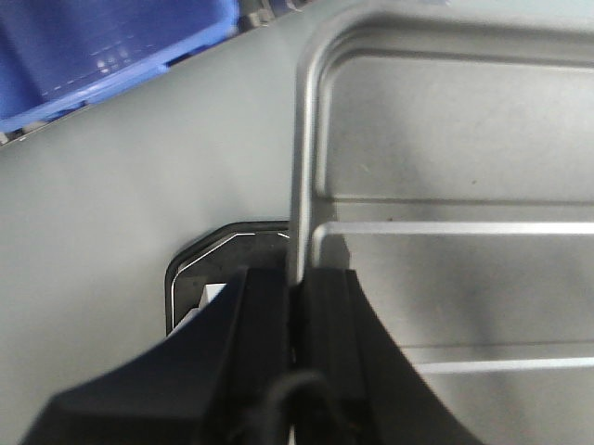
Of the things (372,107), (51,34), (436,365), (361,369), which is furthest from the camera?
(51,34)

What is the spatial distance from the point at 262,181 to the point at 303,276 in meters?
0.86

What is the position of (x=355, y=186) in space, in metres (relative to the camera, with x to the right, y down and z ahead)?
(0.023, -0.005, 0.148)

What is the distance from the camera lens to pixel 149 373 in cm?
7.3

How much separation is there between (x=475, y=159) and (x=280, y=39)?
959mm

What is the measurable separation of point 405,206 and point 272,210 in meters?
0.85

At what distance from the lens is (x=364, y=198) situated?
0.492 feet

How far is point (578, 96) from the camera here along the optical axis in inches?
5.67

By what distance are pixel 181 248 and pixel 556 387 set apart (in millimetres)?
833

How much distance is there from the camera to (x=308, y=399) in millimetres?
80

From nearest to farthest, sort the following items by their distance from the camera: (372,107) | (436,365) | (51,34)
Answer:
1. (372,107)
2. (436,365)
3. (51,34)

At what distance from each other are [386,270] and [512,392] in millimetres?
80

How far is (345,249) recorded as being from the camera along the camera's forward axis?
147mm

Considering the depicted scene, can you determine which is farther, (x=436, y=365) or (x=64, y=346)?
(x=64, y=346)

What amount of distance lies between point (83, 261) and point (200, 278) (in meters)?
0.25

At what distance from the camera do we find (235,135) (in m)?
0.93

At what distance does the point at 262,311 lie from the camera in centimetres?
10.0

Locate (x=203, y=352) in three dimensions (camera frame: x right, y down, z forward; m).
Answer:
(-0.014, 0.027, 0.080)

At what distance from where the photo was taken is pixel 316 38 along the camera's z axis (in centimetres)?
12.0

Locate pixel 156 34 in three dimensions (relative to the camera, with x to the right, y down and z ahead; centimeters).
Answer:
(-25.0, -32.1, 88.7)

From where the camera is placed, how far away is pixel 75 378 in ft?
3.43

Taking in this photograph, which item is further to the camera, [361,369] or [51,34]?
[51,34]

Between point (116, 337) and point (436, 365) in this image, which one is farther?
point (116, 337)
